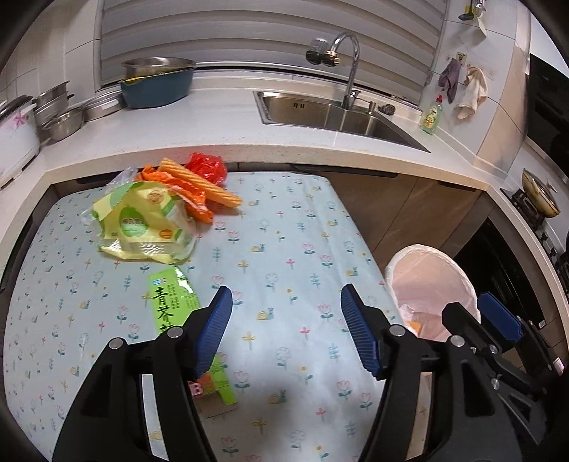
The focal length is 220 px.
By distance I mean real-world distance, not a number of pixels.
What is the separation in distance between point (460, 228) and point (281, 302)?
1.04 meters

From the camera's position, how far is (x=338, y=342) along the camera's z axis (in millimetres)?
224

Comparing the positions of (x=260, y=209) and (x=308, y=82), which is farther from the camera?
(x=308, y=82)

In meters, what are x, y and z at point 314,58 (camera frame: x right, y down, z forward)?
(0.091, -0.543, 0.530)

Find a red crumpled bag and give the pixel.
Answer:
(208, 166)

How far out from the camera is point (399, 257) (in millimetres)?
355

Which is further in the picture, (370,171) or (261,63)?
(261,63)

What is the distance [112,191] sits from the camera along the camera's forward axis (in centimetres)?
20.2

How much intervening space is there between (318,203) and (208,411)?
1.169 feet

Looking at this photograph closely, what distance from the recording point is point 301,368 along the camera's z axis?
199 millimetres

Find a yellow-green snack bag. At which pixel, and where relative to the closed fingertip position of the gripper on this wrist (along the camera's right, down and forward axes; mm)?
(142, 223), offset (-188, -44, 114)

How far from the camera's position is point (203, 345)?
0.07 m

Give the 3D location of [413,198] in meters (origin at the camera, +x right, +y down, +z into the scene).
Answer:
(0.409, -0.105, 0.608)

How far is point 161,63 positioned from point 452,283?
3.583 ft

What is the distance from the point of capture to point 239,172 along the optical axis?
1.410ft

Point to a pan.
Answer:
[538,192]

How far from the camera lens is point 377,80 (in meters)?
0.84

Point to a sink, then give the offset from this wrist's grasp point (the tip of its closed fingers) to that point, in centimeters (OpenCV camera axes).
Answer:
(334,113), offset (20.8, -52.9, 68.5)

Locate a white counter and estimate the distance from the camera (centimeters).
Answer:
(213, 131), 40.9 centimeters

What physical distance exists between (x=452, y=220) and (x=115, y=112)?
55.98 inches

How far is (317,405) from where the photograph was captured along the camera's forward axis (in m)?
0.17

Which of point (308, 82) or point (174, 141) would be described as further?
point (308, 82)

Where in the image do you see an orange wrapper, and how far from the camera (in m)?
[188, 198], 0.253 m
